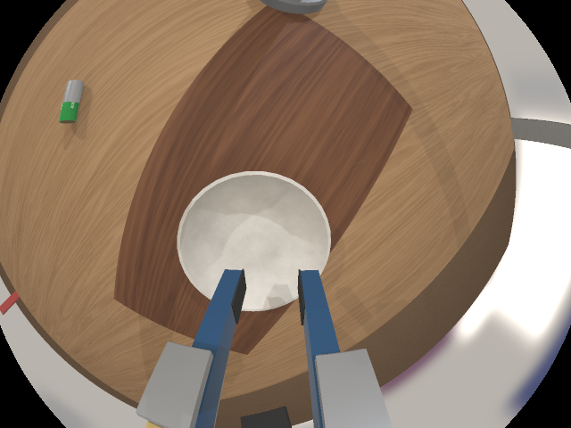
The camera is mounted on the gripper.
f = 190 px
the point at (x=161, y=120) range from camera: 14 centimeters
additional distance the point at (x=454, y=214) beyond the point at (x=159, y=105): 13 centimeters
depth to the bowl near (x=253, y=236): 19 centimeters
